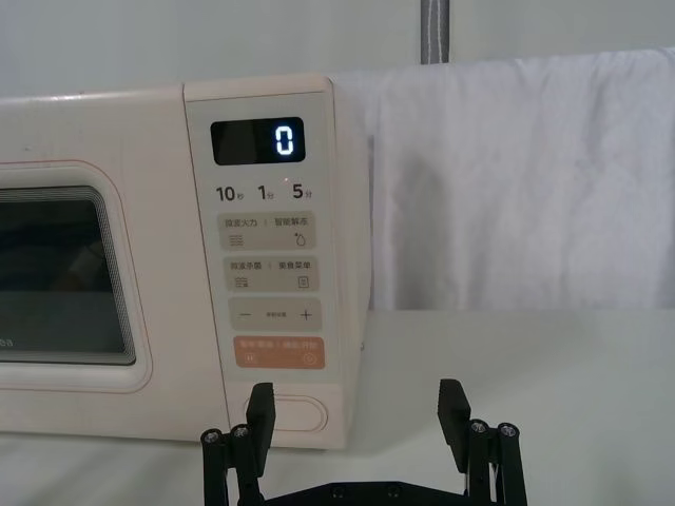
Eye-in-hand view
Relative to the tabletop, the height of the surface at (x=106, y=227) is 169 mm.
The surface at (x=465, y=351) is 0 mm above the tabletop.
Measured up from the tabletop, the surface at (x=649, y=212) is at 105 mm.
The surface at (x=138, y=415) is 33 mm above the tabletop.
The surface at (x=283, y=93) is 241 mm above the tabletop.
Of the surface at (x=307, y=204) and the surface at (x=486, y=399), the surface at (x=307, y=204) is higher.
